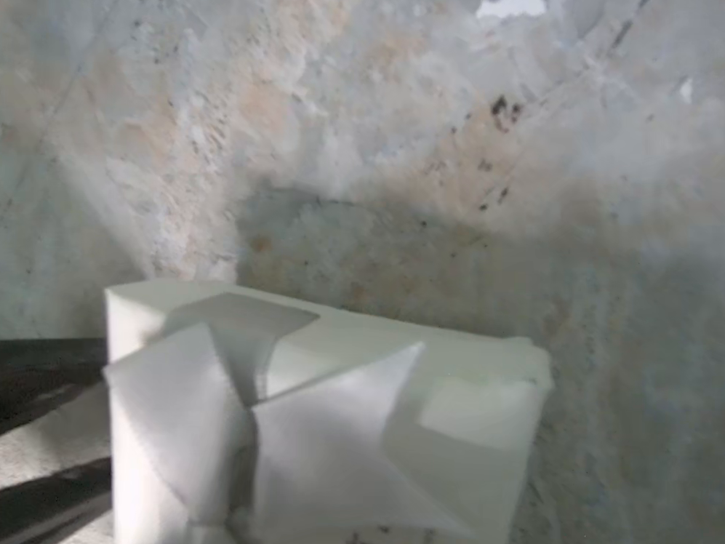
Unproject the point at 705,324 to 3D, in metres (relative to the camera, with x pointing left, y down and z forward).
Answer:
(-0.058, 0.009, 0.091)

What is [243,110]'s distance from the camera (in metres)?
0.12

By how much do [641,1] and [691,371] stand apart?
5.9 cm

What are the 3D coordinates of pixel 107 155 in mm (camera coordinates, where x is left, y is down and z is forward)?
(70, -29, 130)

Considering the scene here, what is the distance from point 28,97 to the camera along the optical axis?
137mm

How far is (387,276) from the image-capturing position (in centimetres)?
10.7

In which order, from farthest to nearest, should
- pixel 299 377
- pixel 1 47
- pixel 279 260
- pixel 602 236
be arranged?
pixel 1 47
pixel 279 260
pixel 602 236
pixel 299 377

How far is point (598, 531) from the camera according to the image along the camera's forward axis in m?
0.10

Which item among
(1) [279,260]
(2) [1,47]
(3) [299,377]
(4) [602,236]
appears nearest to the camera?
(3) [299,377]

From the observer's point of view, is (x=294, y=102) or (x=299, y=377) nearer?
(x=299, y=377)

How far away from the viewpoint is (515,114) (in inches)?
3.88

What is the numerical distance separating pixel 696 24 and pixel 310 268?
0.08 meters

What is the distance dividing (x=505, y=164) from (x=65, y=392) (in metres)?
0.12

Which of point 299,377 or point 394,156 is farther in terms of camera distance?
point 394,156

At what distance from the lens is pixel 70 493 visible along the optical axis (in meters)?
0.10

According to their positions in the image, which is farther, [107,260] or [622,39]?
[107,260]

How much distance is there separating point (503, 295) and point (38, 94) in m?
0.14

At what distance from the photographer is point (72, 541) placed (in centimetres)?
14.4

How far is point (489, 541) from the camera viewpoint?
0.07 m

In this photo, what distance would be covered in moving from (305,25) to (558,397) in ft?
0.29

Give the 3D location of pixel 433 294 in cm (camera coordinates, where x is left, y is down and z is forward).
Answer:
(-1.4, 0.5, 10.4)

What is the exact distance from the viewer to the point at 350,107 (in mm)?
108
